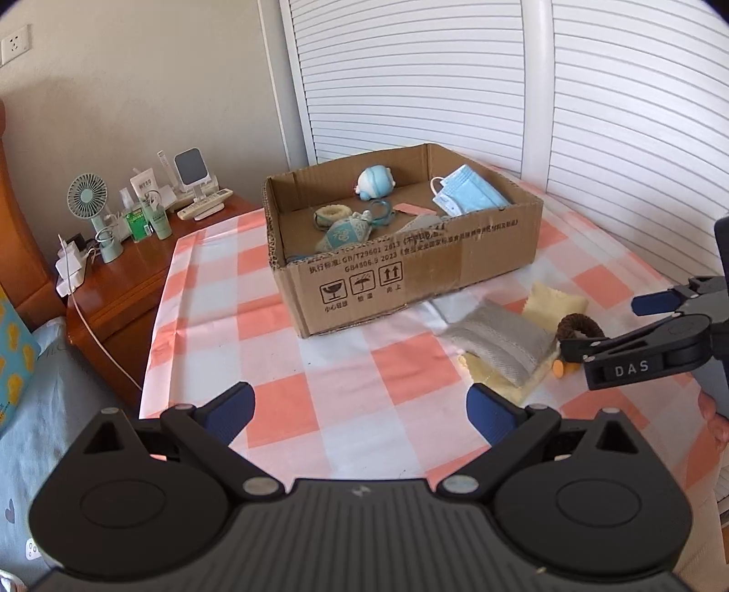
> Which is farther away in this picture, pixel column 320, row 466 or the wooden nightstand at column 127, row 278?
wooden nightstand at column 127, row 278
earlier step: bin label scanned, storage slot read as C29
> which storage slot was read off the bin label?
The storage slot was C29.
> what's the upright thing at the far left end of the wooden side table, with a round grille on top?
a small desk fan
> Where along the depth axis is the checked cloth at column 356, row 364, counting from the camera? In centimeters, please.
27.0
> Using depth, how far is the scrunchie at column 579, row 326 from the blue plush at column 375, row 181? In centimeters, please.
31.0
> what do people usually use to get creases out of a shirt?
an iron
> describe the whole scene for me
An open carton holding a face mask and other small items sits on a pink and white checked table, with a grey cloth and a dark fuzzy ring near another gripper on the right. Black gripper jaws fill the bottom of the view. Behind are white slatted blinds, and a wooden side table on the left holds a fan, bottles and a phone-like device on a stand.
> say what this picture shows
A gripper's view of a table with a checked cover, an open carton of small items on it and a few soft items beside the carton.
